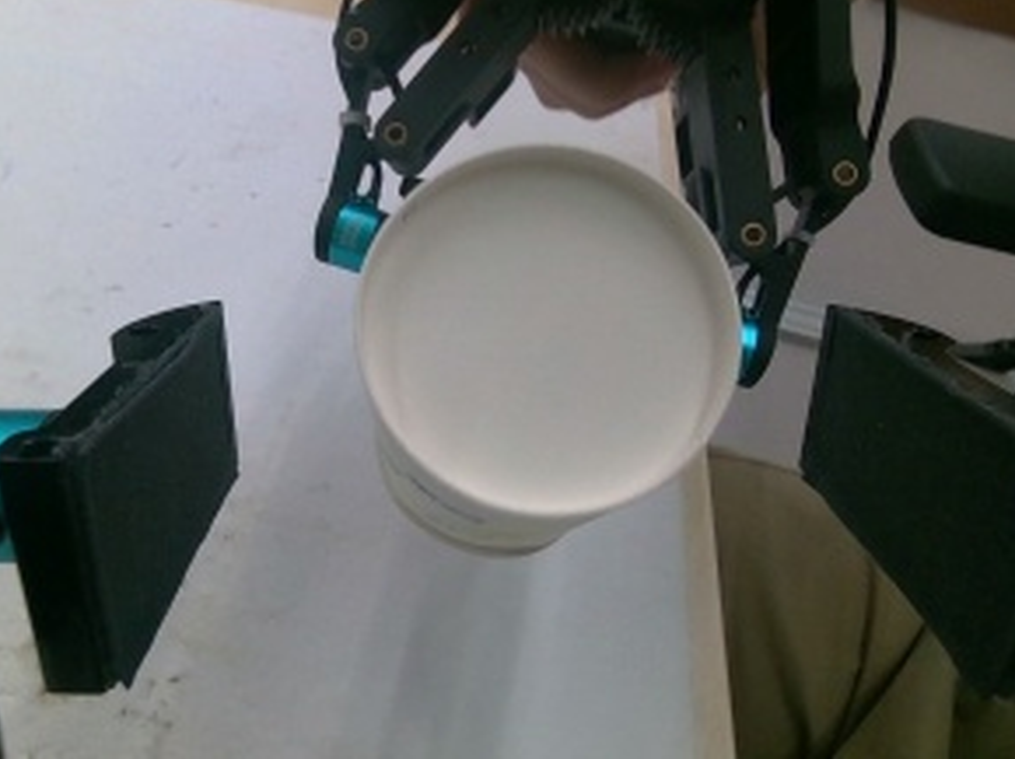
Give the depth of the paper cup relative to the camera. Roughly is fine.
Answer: ~121mm
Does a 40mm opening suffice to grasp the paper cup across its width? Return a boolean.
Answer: false
